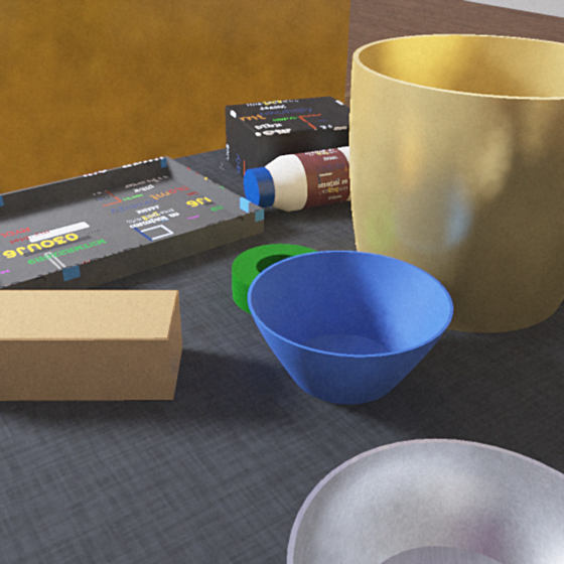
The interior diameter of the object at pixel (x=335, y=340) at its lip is 97 millimeters.
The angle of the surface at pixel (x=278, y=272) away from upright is 20°.
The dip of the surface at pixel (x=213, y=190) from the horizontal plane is 89°.
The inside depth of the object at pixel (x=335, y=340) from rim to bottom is 41 millimeters.
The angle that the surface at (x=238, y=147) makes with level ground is 90°.
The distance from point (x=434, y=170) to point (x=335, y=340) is 105 millimeters.
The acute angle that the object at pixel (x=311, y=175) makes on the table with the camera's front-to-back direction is 65°.
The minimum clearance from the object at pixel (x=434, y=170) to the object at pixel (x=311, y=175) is 54 millimeters.
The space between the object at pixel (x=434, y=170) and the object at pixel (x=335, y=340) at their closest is 7 millimeters.
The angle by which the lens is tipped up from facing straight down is 60°.
